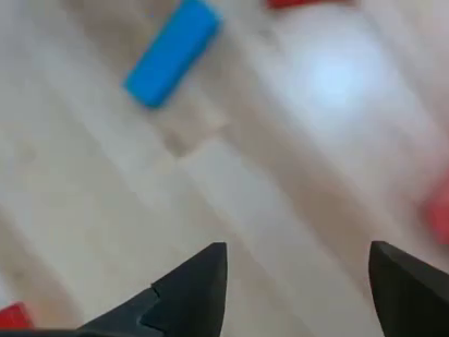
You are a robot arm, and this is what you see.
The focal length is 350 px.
If a visual-servo error is the red block seen at 10,320's pixel position minus the blue block seen at 191,27's, does the x part of that error point right or left?
Answer: Left.
If you cropped rows off the top of the photo one at a time, which of the red block seen at 10,320 or the blue block seen at 191,27 would disappear first?
Answer: The blue block.
To retreat from the red block seen at 10,320, should a gripper at the image's centre head left or right in the picture?
Answer: Right.
